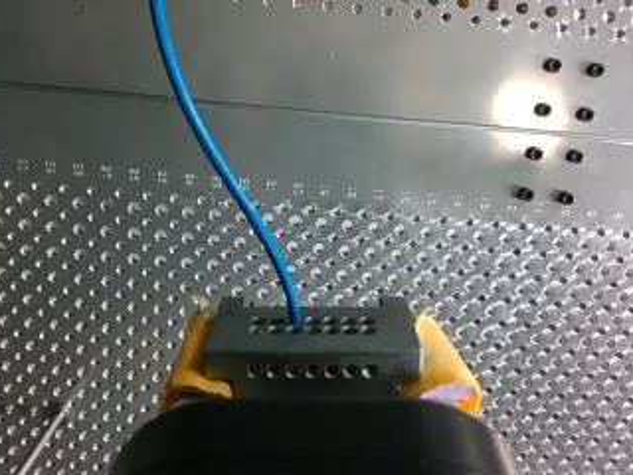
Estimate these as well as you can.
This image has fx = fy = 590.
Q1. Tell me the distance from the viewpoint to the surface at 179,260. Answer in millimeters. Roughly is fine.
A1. Approximately 452mm

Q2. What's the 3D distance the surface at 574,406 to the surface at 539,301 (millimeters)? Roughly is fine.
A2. Approximately 103mm

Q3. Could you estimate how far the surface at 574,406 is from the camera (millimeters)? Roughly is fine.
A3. Approximately 500mm

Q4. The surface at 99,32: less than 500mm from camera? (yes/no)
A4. Yes

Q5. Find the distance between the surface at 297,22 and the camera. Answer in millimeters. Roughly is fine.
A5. Approximately 407mm

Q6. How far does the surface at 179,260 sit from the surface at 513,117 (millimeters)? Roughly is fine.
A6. Approximately 266mm

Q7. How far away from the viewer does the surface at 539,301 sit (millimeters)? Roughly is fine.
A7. Approximately 471mm

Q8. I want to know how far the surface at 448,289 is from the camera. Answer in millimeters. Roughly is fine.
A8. Approximately 465mm

